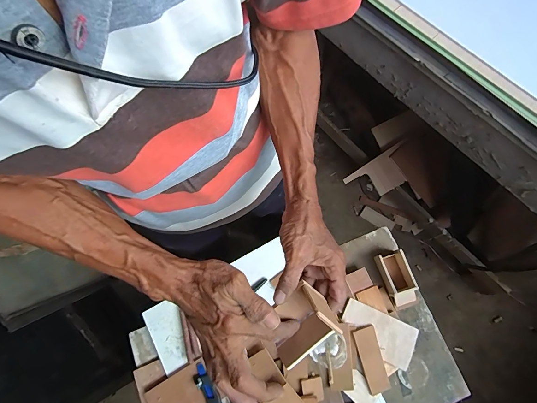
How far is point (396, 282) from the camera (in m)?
0.577
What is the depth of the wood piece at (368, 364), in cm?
55.4
